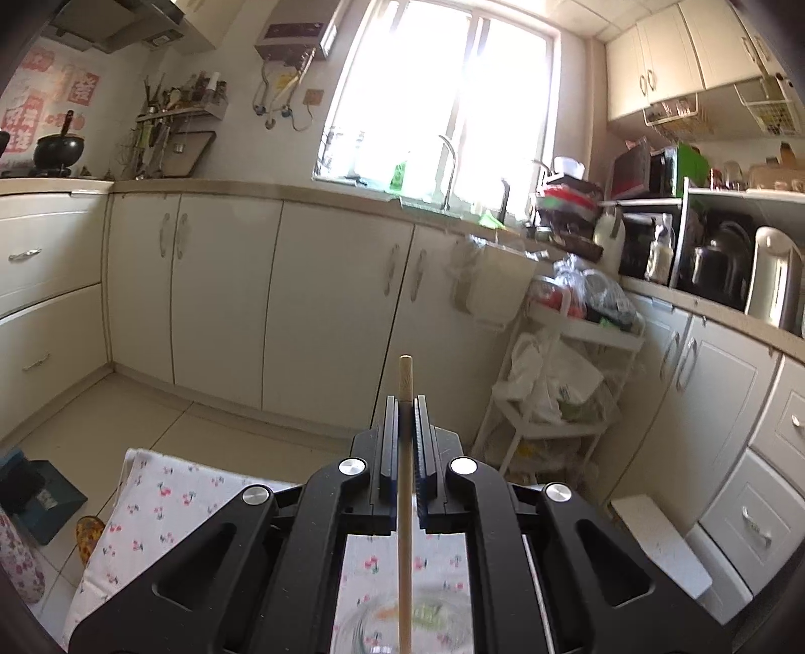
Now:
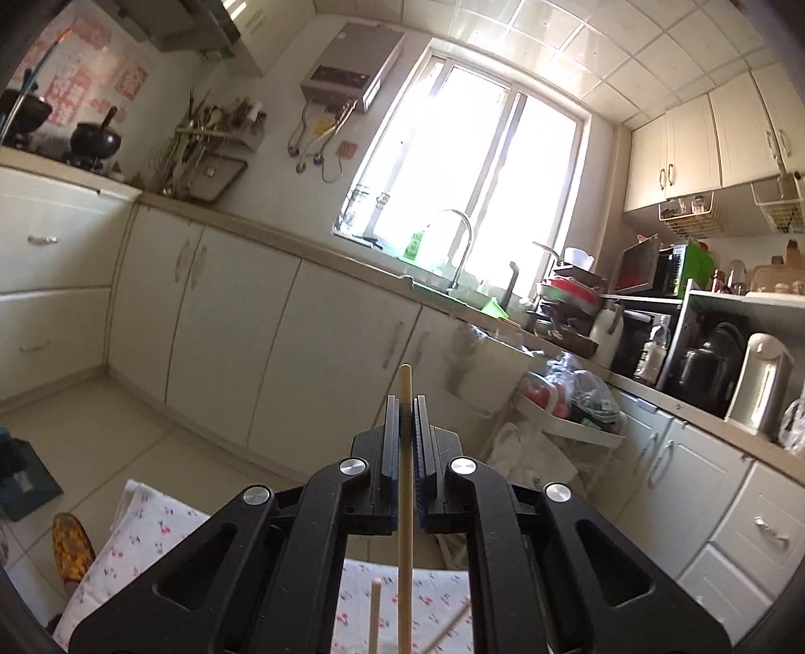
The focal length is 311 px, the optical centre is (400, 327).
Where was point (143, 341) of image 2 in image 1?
[142, 326]
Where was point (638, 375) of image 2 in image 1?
[648, 276]
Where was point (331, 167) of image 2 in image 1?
[300, 116]
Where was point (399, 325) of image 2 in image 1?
[394, 248]
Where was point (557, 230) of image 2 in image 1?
[543, 143]
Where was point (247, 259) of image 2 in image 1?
[228, 214]
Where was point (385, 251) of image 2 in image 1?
[370, 187]
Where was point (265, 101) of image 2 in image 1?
[221, 70]
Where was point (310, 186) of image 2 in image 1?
[282, 138]
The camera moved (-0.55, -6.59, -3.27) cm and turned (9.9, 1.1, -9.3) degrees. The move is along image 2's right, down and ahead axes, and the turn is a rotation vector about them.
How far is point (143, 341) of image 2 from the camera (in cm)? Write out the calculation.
Match in image 1: (142, 326)
Lens distortion: too large to triangulate
Depth ≈ 84.8 cm
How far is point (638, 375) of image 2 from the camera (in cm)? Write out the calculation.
Match in image 1: (648, 276)
Lens distortion: too large to triangulate
Depth ≈ 84.5 cm
